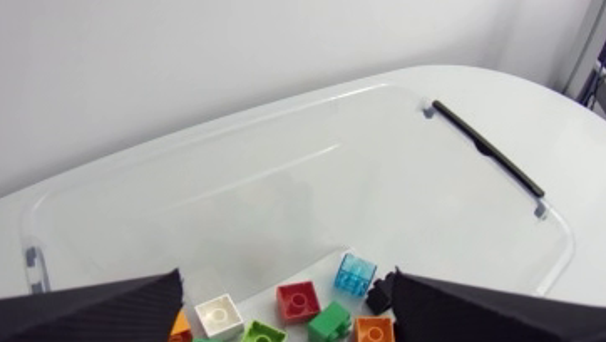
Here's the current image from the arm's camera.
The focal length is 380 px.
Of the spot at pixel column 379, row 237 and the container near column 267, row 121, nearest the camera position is the container near column 267, row 121.
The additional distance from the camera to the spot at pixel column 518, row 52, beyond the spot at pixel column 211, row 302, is 67.8 centimeters.
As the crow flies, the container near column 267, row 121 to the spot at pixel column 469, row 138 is 13.8 centimeters.
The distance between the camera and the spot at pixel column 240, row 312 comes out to 32.0 centimeters.
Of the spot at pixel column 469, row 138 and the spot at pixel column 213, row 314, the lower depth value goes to the spot at pixel column 469, row 138.
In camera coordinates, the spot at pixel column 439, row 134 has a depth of 26.6 centimeters.
